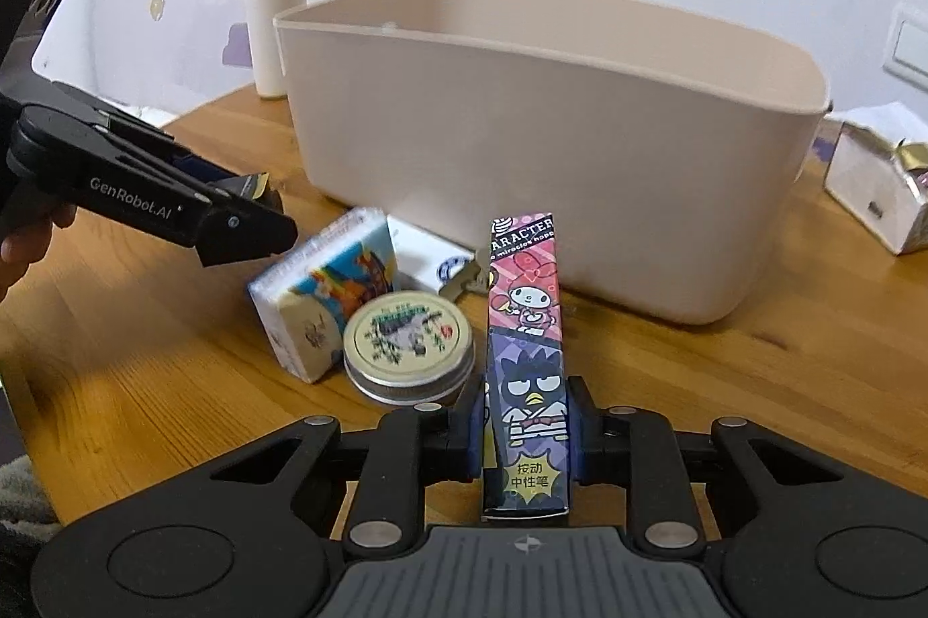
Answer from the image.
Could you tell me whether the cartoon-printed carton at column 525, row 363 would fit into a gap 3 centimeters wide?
Yes.
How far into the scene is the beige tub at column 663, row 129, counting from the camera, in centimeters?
16.8
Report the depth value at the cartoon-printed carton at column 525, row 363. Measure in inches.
5.1
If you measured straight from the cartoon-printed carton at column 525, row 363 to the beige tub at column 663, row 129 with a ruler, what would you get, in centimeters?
9.7
